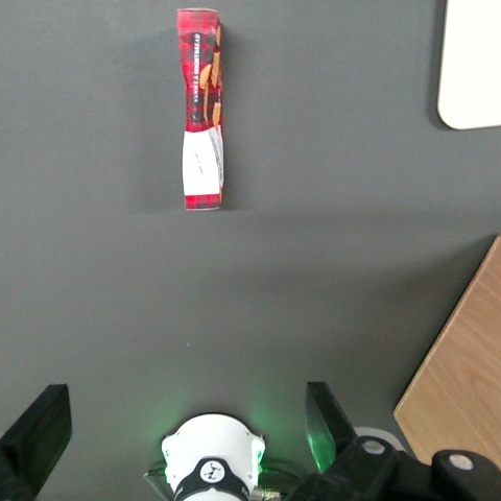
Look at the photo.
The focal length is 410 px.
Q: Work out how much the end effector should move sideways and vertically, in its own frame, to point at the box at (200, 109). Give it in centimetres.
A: 0.2 cm left, 16.6 cm up
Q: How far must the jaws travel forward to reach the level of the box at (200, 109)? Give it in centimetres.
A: around 31.9 cm
